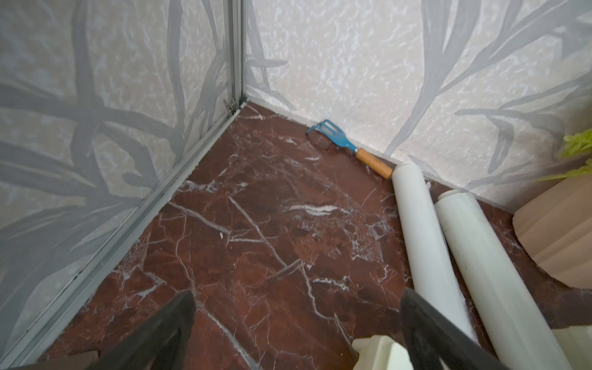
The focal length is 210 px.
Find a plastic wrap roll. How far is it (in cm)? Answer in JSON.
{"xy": [527, 347], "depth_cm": 25.9}
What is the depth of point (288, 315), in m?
0.273
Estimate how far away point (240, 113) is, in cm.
45.3
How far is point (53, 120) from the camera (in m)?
0.206
